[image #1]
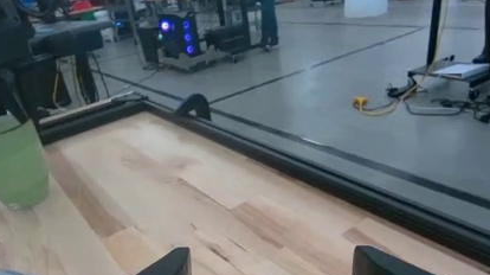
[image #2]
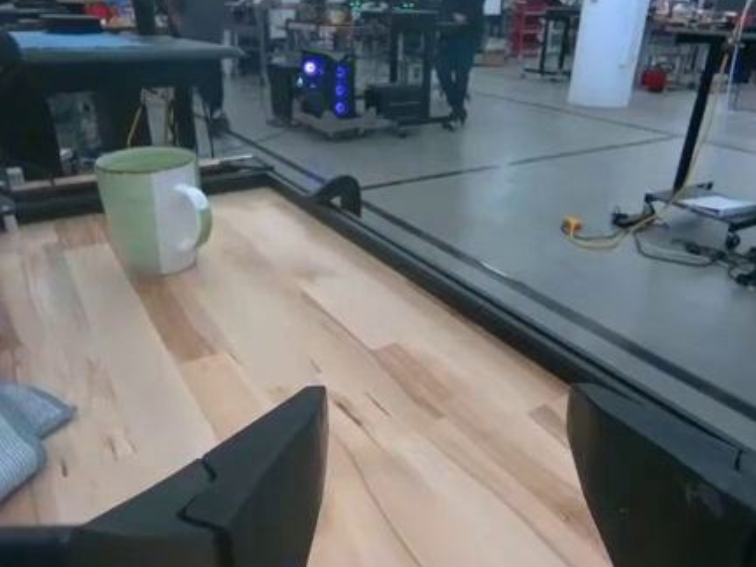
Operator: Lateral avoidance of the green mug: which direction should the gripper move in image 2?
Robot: Right.
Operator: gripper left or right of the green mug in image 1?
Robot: Right.
